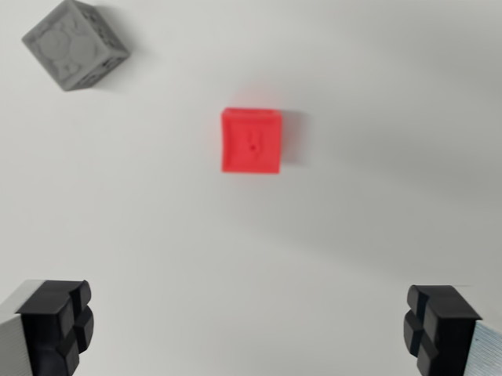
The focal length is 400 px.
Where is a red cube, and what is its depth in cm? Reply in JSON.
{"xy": [252, 131], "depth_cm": 35.7}
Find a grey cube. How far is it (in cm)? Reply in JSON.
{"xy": [74, 43], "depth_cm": 33.1}
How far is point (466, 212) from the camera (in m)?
0.426
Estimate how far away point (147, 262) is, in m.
0.443
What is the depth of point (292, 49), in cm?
37.9
